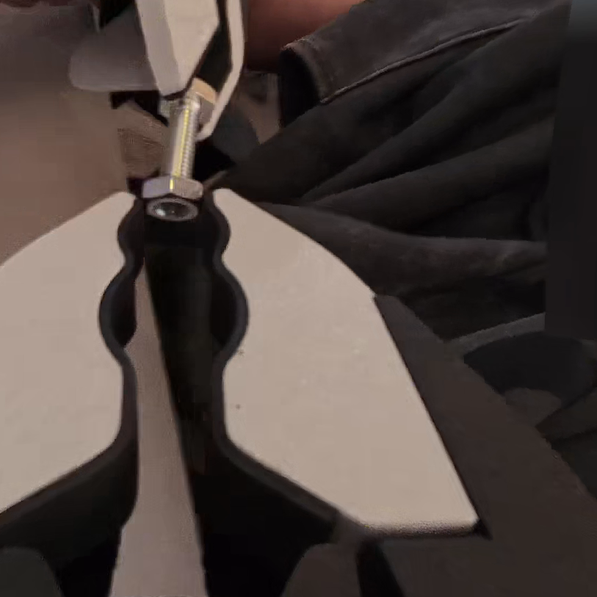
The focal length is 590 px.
depth reading for the dark sleeve @ (467, 147): 45.5 cm.
est. distance the dark sleeve @ (467, 147) to the small silver hex nut @ (171, 191): 36.9 cm.
the small silver hex nut @ (171, 191) depth from viewpoint: 12.8 cm.
camera range to pixel (6, 417): 7.0 cm.
range to pixel (418, 198): 42.8 cm.
farther of pixel (95, 518) and pixel (168, 407): Pixel (168, 407).
farther-by pixel (389, 140) vs pixel (104, 245): 35.7 cm.
